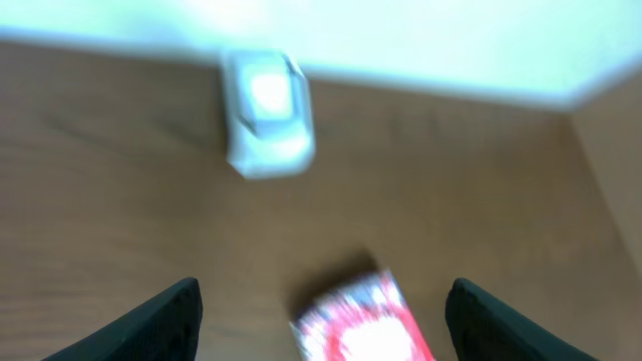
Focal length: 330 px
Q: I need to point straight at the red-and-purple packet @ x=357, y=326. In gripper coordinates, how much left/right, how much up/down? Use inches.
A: Right 1.4 inches, then down 8.3 inches.
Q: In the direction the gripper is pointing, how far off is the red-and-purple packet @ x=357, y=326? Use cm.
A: About 16.4 centimetres.
